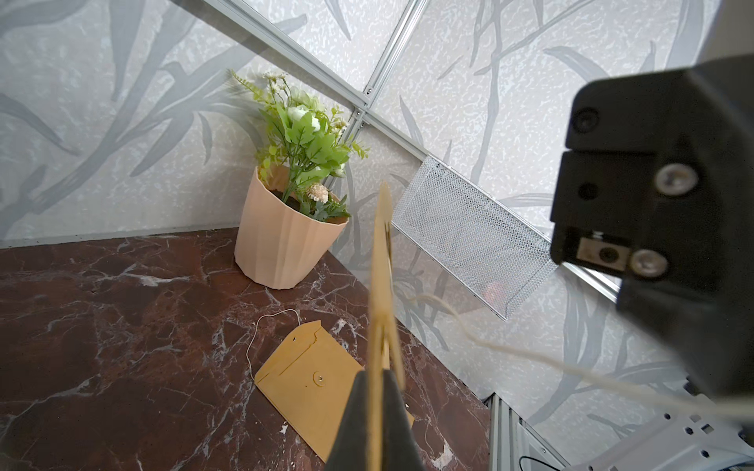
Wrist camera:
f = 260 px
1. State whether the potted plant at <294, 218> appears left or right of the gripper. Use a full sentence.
The potted plant at <294, 218> is positioned to the gripper's left.
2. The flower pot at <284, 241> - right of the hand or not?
nope
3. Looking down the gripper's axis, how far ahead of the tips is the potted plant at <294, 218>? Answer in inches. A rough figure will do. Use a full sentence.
Along the tool axis, the potted plant at <294, 218> sits beyond the tool tip by 14 in.
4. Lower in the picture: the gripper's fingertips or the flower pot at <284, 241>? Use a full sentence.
In the picture, the gripper's fingertips appear lower than the flower pot at <284, 241>.
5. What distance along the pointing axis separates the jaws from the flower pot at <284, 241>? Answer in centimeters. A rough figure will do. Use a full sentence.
Ignoring sideways offset, the flower pot at <284, 241> is ahead of the fingertips along the gripper's pointing direction by 35 cm.
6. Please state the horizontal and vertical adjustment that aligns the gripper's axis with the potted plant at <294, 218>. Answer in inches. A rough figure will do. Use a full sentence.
The gripper should go 5 in to the left and 4 in down.
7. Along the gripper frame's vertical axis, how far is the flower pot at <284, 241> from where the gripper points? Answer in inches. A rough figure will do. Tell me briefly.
The gripper should go 5 in down.
